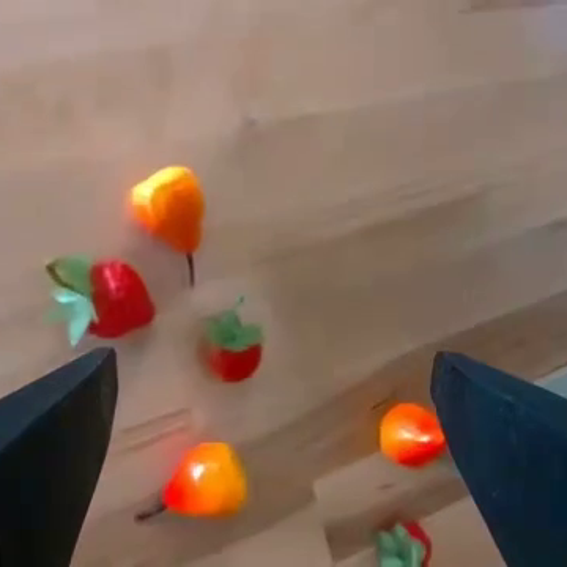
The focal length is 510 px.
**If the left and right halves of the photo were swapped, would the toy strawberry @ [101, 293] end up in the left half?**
no

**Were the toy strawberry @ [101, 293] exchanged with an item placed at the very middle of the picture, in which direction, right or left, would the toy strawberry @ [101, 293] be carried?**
right

